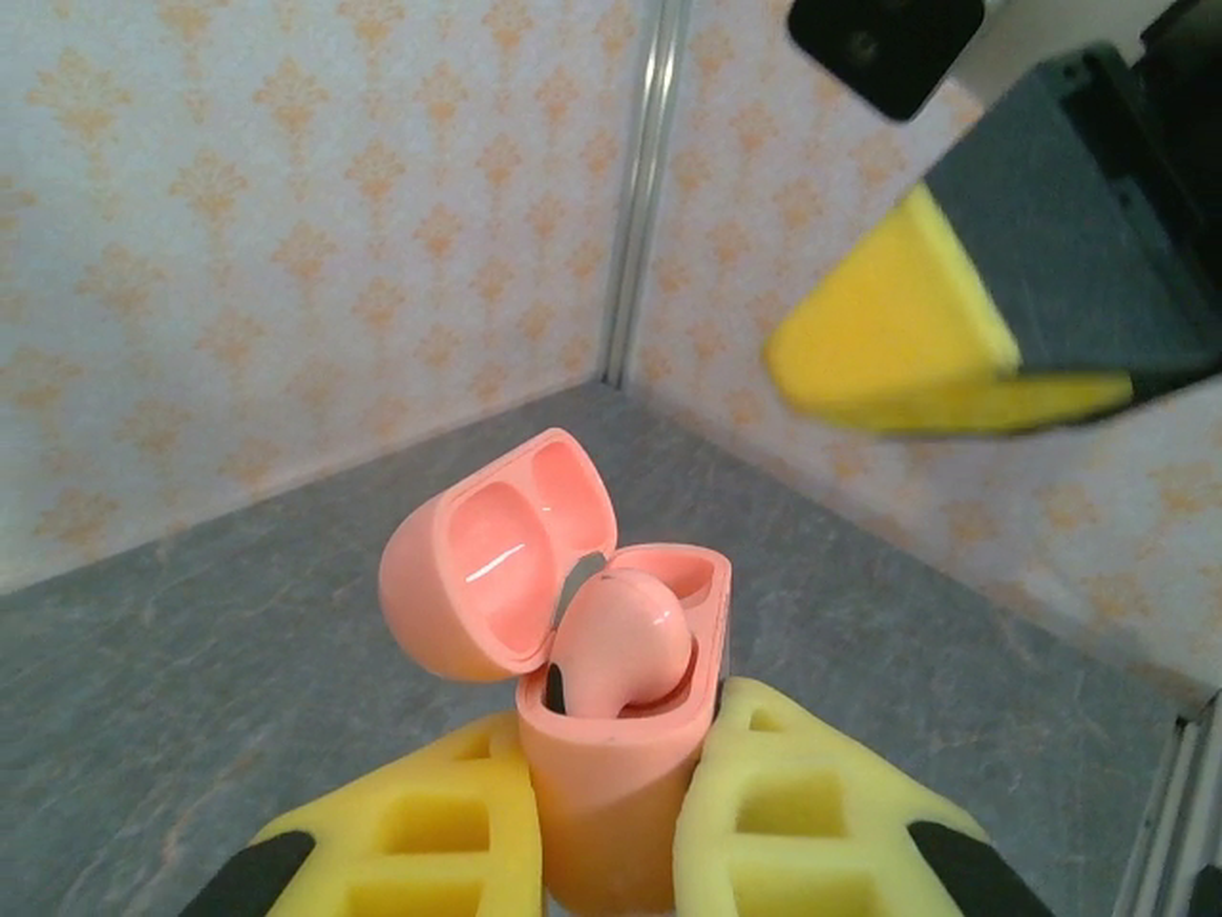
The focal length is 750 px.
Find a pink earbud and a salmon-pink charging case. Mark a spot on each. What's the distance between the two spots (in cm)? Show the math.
Pink earbud: at (621, 648), depth ≈ 7.7 cm
Salmon-pink charging case: at (478, 564), depth ≈ 8.4 cm
Difference in the image plane ≈ 1.7 cm
Depth difference = 8.4 - 7.7 = 0.7 cm
Straight-line distance = sqrt(difference in the image plane^2 + depth difference^2) = sqrt(1.7^2 + 0.7^2) = 1.8 cm
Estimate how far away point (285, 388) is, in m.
0.690
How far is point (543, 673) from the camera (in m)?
0.079
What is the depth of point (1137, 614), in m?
0.691
